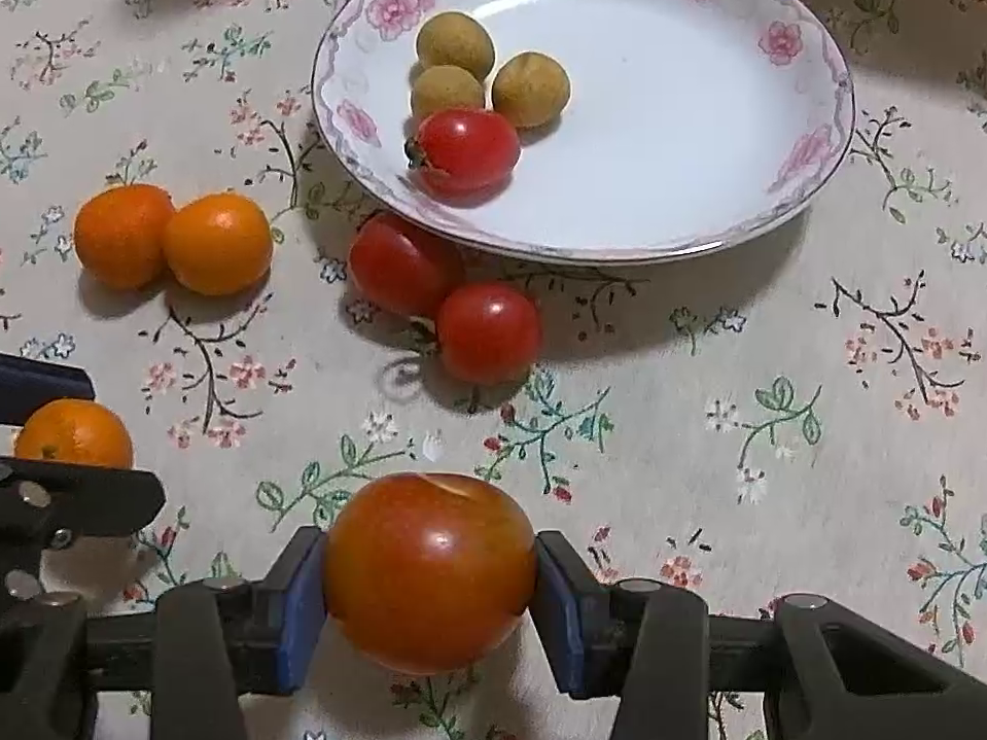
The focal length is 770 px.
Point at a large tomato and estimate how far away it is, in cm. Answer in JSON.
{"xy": [427, 554], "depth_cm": 12.0}
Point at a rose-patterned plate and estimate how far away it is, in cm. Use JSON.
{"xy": [707, 117], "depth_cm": 24.7}
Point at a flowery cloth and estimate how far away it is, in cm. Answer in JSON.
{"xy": [895, 404], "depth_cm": 19.5}
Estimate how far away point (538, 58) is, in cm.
23.9
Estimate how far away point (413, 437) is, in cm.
21.2
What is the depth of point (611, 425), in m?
0.206
